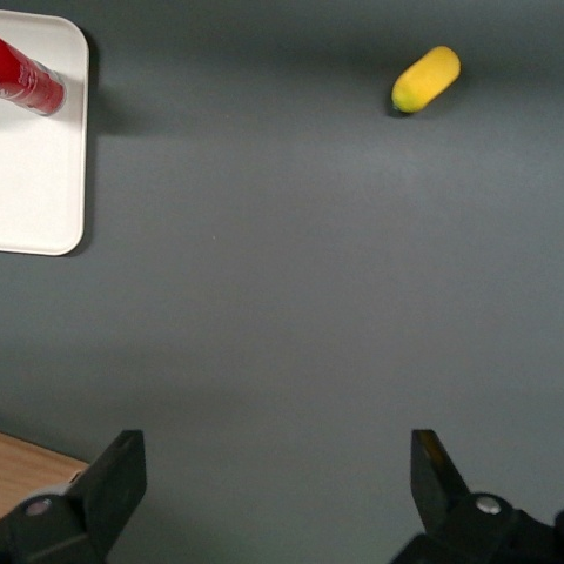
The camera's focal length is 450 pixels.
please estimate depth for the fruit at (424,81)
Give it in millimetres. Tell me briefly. It's about 505 millimeters away.
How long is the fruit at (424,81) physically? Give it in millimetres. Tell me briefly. Somewhere around 89 millimeters.
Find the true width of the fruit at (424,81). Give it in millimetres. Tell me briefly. It's about 45 millimeters across.
